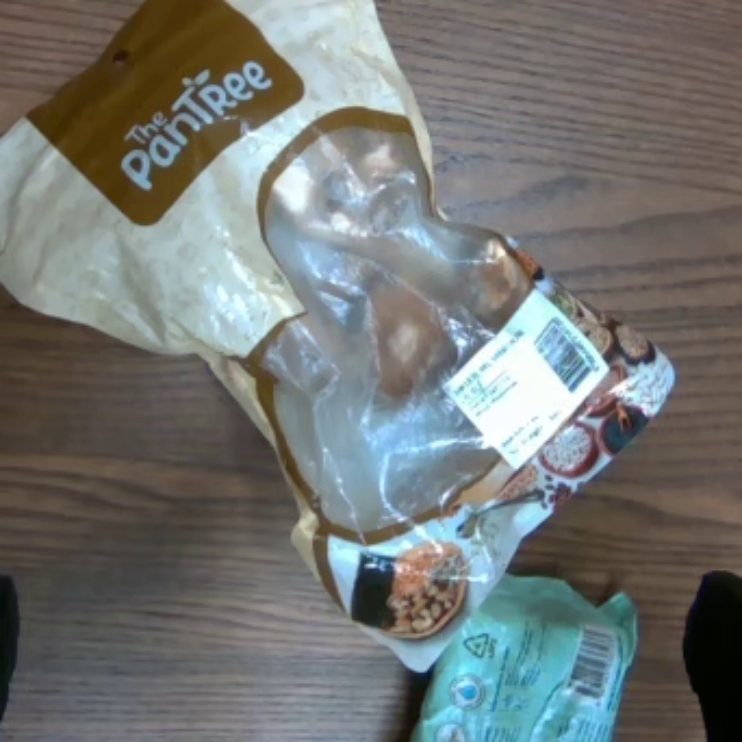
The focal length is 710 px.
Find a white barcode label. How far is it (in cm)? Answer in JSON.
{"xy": [539, 369], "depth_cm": 23.2}
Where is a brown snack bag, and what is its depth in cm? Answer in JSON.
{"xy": [196, 209], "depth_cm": 19.9}
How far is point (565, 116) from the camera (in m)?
0.267
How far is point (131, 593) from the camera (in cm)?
25.2
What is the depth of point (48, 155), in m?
0.211
